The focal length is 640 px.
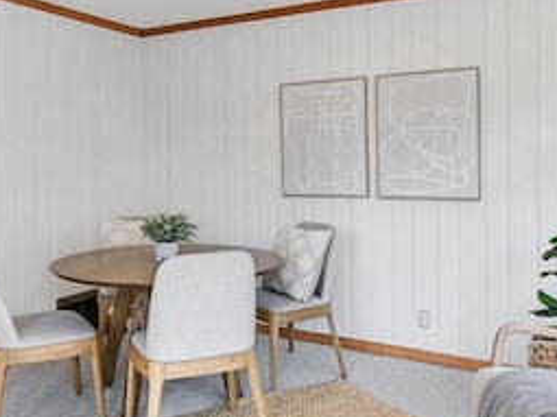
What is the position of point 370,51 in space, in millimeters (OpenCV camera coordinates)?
(603, -1054, 4238)

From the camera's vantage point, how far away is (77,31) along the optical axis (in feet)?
14.9

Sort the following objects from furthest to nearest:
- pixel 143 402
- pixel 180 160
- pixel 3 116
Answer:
pixel 180 160 → pixel 3 116 → pixel 143 402

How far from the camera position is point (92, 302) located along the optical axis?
4.38 metres

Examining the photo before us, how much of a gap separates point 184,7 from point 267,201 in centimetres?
151

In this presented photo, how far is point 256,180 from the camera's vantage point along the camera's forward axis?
4730 mm

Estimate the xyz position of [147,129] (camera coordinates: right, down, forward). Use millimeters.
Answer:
(-1083, -653, 5167)

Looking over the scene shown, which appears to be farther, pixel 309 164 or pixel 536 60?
pixel 309 164

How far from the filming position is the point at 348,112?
4.33m

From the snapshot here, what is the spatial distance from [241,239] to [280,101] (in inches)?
42.0

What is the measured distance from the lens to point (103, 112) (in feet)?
15.8

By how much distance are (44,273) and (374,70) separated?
263 cm

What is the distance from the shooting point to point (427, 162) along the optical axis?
13.4ft

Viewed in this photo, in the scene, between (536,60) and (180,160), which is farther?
(180,160)

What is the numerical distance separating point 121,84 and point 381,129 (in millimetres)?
2110

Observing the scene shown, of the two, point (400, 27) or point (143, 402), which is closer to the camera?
point (143, 402)

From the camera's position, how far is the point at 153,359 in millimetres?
2595

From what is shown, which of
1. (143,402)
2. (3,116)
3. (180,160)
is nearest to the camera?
(143,402)

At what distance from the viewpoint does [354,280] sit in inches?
172

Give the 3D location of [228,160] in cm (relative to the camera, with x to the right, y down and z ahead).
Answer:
(-39, -37, 484)

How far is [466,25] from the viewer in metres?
3.92

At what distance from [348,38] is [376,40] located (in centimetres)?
21

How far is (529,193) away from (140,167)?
294 cm
